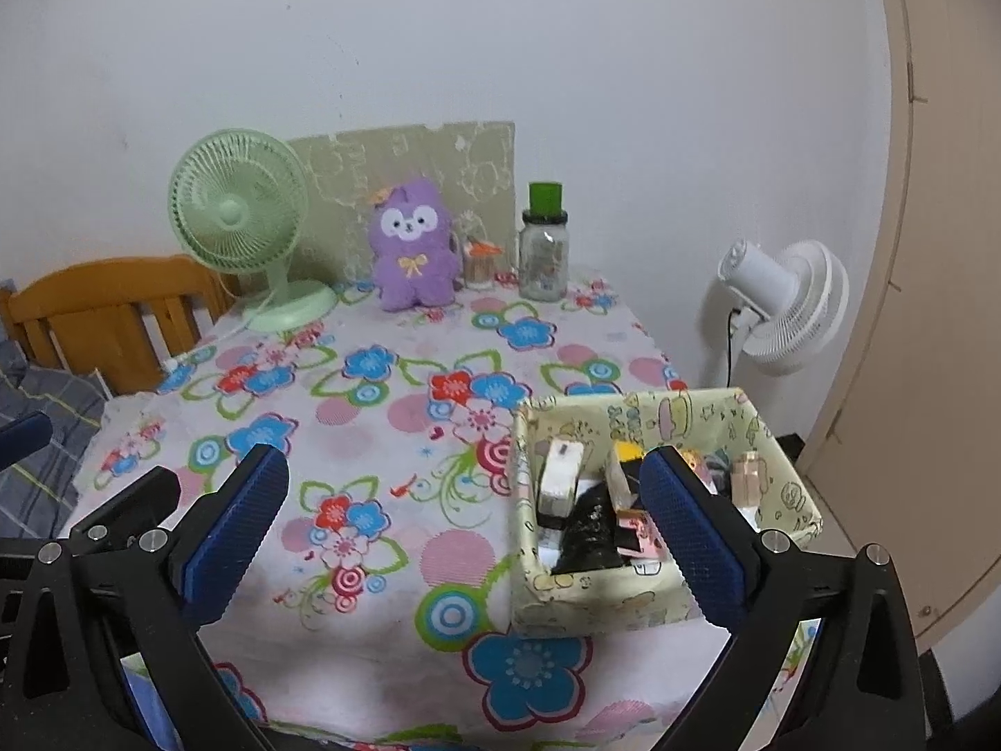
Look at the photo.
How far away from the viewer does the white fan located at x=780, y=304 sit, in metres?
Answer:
0.645 metres.
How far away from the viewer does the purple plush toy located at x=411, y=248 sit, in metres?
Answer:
0.658 metres.
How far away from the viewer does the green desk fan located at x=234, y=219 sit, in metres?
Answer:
0.506 metres.
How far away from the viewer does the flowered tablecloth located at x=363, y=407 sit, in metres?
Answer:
0.468 metres.
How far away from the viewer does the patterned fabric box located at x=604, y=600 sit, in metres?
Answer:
0.176 metres.
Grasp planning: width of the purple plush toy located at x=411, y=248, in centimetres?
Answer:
Just about 13.0 centimetres.
